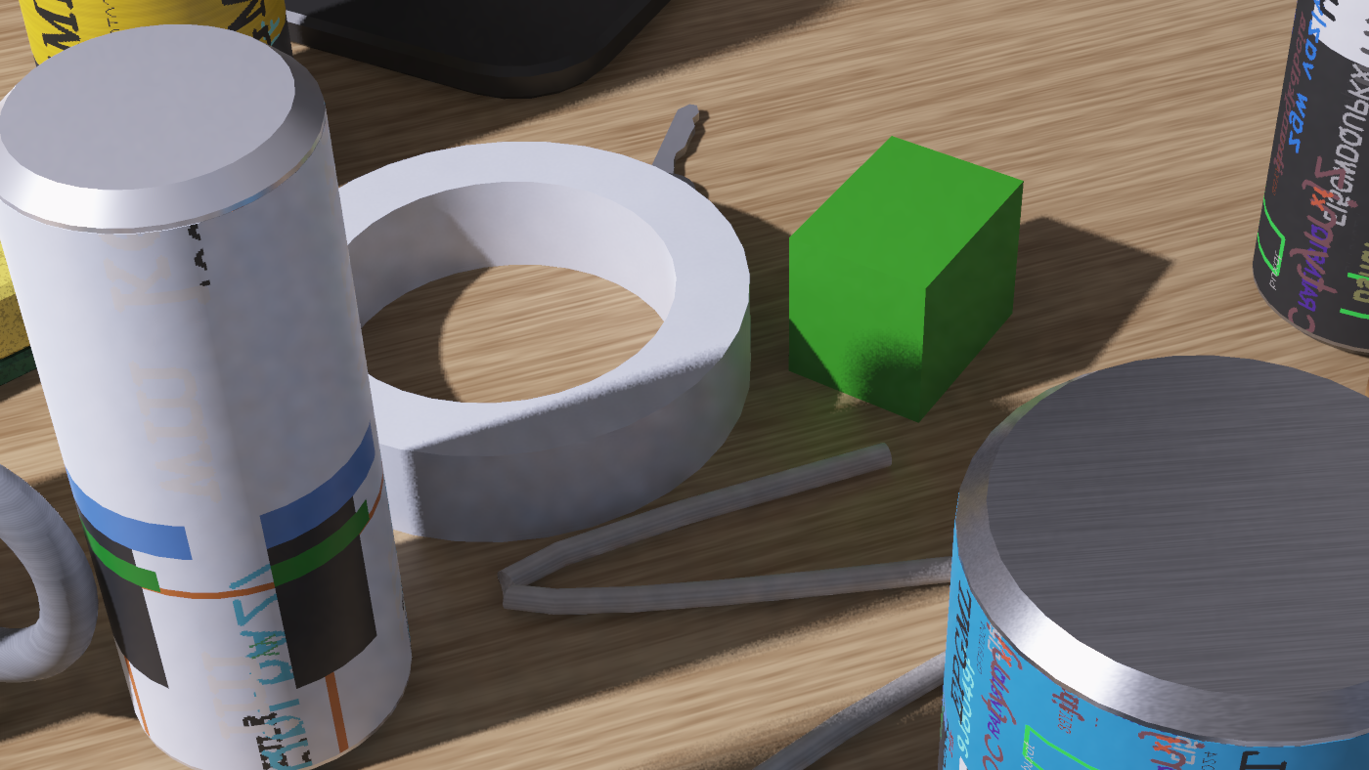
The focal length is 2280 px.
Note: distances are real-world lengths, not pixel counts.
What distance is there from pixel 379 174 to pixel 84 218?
0.627ft

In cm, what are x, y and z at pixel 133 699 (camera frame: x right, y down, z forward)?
(-10.2, 5.8, 42.1)

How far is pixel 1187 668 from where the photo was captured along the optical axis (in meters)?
0.289

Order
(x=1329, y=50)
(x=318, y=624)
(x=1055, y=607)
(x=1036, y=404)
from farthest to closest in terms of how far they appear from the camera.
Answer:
(x=1329, y=50) > (x=318, y=624) > (x=1036, y=404) > (x=1055, y=607)

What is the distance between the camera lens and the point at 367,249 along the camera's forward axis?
510mm

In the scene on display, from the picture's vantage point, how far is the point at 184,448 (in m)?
0.361

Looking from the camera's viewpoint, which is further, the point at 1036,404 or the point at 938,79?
the point at 938,79

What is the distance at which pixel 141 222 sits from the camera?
1.092ft

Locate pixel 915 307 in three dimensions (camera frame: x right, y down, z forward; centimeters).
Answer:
(4.8, -1.6, 46.9)

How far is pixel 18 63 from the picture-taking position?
606mm

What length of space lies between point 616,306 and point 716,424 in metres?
0.055

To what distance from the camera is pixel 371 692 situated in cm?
41.7

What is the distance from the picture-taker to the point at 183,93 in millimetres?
352

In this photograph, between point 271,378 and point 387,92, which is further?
point 387,92

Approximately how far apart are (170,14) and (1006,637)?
0.286 meters

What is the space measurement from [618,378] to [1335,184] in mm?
155

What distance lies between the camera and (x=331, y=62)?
60.2 cm

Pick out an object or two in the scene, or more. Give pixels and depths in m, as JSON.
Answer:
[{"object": "can", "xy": [209, 388], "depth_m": 0.355}]
